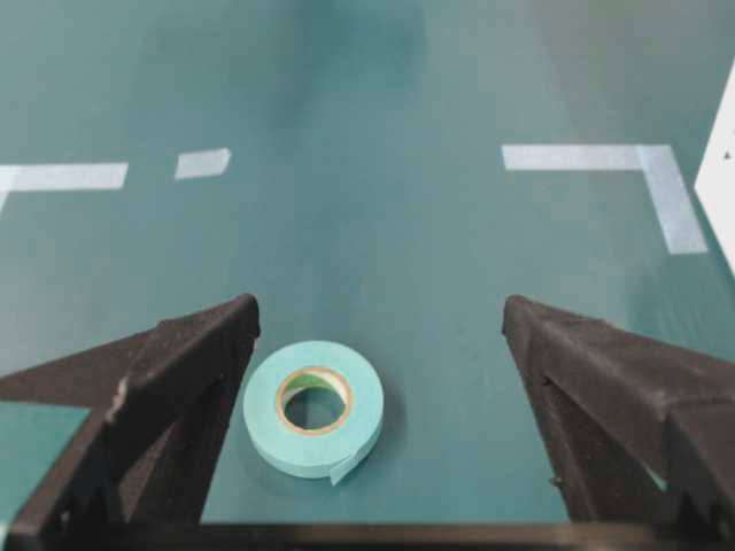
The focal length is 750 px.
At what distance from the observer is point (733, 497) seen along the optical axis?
0.08 m

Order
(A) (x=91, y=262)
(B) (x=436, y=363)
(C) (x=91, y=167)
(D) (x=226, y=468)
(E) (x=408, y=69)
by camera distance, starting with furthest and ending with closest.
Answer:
(E) (x=408, y=69)
(C) (x=91, y=167)
(A) (x=91, y=262)
(B) (x=436, y=363)
(D) (x=226, y=468)

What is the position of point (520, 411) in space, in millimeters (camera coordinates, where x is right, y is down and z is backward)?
(62, 50, -294)

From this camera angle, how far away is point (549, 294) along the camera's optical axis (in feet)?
1.08

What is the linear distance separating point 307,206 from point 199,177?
5.9 centimetres

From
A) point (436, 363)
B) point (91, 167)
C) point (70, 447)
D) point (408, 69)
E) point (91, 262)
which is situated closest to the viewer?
point (70, 447)

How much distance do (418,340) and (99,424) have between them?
0.776ft

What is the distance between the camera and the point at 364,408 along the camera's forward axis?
282mm

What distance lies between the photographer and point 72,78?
1.406 ft

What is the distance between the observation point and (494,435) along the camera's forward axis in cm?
28.7

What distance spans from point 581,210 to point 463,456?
0.14 meters

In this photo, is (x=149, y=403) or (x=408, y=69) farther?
(x=408, y=69)

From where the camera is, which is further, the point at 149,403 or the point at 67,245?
the point at 67,245

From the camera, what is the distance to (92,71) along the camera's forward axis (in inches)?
17.01

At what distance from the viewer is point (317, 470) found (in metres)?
0.27

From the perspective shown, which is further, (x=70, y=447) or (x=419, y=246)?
(x=419, y=246)

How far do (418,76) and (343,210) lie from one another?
0.369 ft

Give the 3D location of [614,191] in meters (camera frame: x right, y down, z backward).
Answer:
(0.124, -0.047, -0.367)

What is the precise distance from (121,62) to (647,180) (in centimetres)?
30.1

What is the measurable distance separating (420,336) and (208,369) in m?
0.20

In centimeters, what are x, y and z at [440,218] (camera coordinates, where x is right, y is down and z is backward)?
(3.7, -3.2, -35.7)

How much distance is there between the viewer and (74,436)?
0.267ft

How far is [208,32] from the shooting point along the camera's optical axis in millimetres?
455
